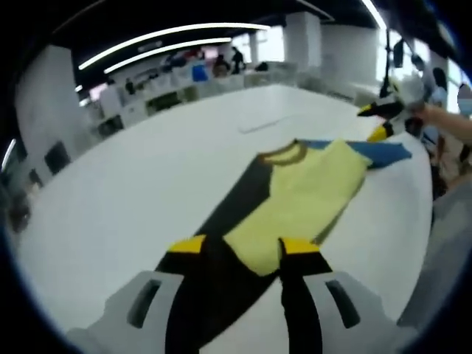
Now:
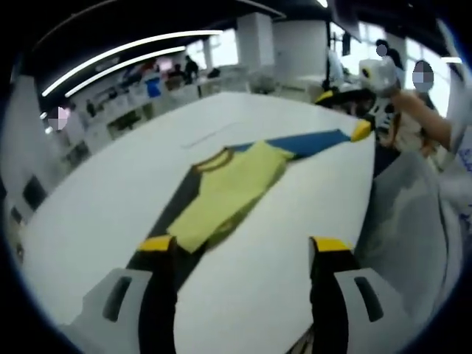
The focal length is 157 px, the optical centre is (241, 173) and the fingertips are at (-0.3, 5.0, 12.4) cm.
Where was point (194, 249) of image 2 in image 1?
[267, 273]
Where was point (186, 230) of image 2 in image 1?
[255, 242]
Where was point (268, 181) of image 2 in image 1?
[352, 189]
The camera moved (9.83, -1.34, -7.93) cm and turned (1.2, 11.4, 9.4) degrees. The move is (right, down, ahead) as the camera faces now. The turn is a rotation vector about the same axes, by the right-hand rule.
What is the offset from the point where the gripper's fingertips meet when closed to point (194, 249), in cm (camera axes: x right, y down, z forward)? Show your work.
Match in image 1: (267, 273)
Lens distortion: too large to triangulate
Depth by eye ≈ 23.4 cm
Right of the camera ≈ -7.9 cm
Down from the camera ≈ 12.9 cm
From the fingertips = (right, down, depth) - fingertips = (-7.9, 12.9, 23.4) - (-0.3, 5.0, 12.4) = (-7.6, 7.9, 11.0) cm
Would closing now pinch that exact spot? no
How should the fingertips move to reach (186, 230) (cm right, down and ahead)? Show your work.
Match in image 1: (255, 242)
Lens distortion: too large to triangulate
Depth by eye ≈ 25.3 cm
Right of the camera ≈ -9.7 cm
Down from the camera ≈ 10.1 cm
From the fingertips = (right, down, depth) - fingertips = (-9.7, 10.1, 25.3) - (-0.3, 5.0, 12.4) = (-9.4, 5.1, 12.9) cm
Would closing now pinch that exact spot? no
